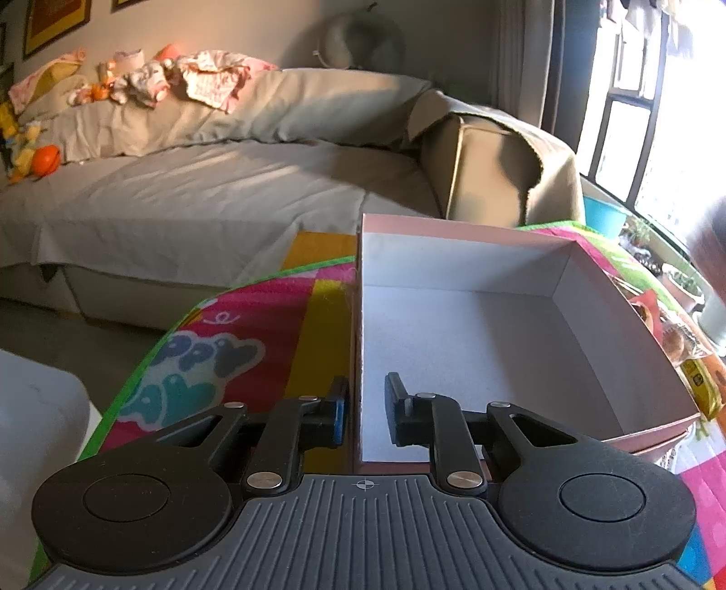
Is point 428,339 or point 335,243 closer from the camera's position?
point 428,339

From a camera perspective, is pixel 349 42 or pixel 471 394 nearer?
pixel 471 394

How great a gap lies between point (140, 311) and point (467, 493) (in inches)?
37.74

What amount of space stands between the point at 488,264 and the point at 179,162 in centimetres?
95.8

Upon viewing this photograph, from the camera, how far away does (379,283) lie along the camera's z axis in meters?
0.275

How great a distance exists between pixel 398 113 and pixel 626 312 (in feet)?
3.501

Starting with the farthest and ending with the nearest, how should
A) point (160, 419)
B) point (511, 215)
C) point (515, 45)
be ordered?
point (515, 45) > point (511, 215) > point (160, 419)

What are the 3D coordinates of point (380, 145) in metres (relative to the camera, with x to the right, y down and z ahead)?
(0.056, -0.533, 1.089)

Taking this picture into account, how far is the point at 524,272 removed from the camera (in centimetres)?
26.9

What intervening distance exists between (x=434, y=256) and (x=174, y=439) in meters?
0.224

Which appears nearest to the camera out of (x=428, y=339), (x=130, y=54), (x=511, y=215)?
(x=428, y=339)

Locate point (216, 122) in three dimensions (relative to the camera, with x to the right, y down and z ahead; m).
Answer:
(-0.541, -0.650, 1.040)

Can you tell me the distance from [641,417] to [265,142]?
124.9cm

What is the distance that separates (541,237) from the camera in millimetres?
253

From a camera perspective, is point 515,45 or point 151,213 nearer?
point 151,213

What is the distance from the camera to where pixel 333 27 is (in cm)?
97.4

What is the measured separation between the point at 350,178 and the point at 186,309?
0.510 meters

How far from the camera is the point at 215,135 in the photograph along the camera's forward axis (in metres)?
1.068

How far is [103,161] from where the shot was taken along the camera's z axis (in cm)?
98.2

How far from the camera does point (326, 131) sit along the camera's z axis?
1.071 metres

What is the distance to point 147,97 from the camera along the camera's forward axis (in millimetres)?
921

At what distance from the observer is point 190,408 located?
178 mm

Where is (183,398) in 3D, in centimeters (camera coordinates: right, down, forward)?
(-11.1, 6.1, 18.2)
